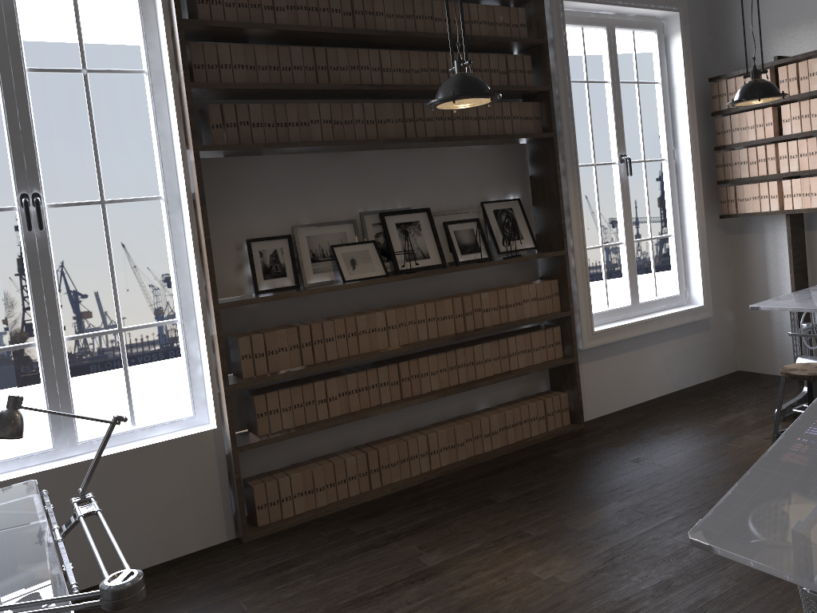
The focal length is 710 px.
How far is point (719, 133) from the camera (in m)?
5.64
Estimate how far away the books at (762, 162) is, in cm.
540.1
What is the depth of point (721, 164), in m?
5.67
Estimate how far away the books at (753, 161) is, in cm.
546.8
